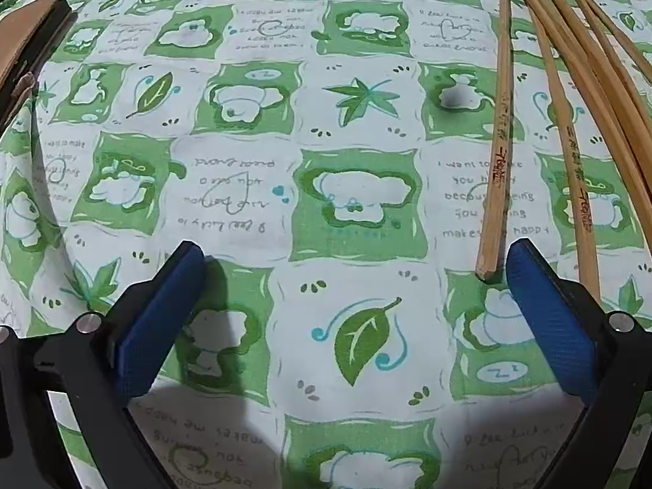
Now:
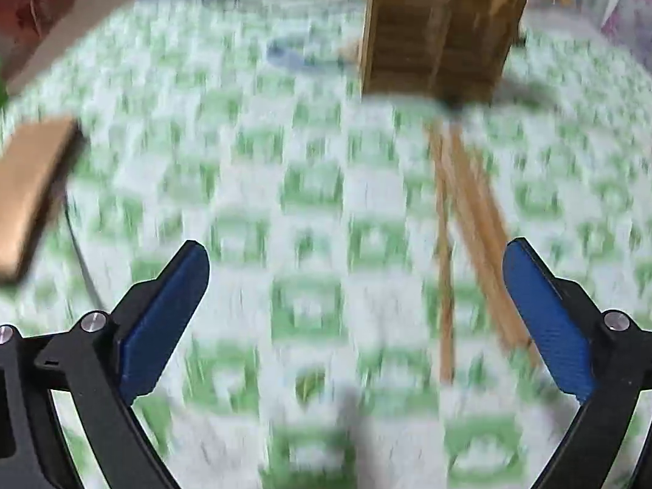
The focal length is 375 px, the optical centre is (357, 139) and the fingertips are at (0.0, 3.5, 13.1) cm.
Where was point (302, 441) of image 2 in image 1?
[344, 442]
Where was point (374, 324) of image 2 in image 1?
[471, 220]
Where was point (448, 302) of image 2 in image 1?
[580, 188]
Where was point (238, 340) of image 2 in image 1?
[238, 263]
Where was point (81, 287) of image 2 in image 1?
[29, 186]
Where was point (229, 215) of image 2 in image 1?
[240, 66]
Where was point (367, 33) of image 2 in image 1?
out of view
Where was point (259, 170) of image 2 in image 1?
[288, 9]
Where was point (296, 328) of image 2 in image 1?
[338, 232]
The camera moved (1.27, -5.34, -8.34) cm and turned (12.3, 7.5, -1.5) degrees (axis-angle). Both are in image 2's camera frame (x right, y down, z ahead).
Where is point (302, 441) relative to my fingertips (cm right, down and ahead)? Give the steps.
Same point in image 1: (344, 442)
Lens distortion: too large to triangulate
Estimated depth ≈ 13.8 cm
Right of the camera ≈ -2.7 cm
Down from the camera ≈ 14.9 cm
From the fingertips = (right, down, depth) - fingertips = (-2.7, 14.9, 13.8) - (0.0, 3.5, 13.1) = (-2.7, 11.4, 0.7) cm
If I closed now, would that point be between the fingertips? no
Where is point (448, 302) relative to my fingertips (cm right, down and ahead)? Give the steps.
Same point in image 1: (580, 188)
Lens distortion: too large to triangulate
Estimated depth ≈ 21.4 cm
Right of the camera ≈ 5.7 cm
Down from the camera ≈ 10.2 cm
From the fingertips = (right, down, depth) - fingertips = (5.7, 10.2, 21.4) - (0.0, 3.5, 13.1) = (5.7, 6.7, 8.3) cm
If I closed now, would that point be between the fingertips? no
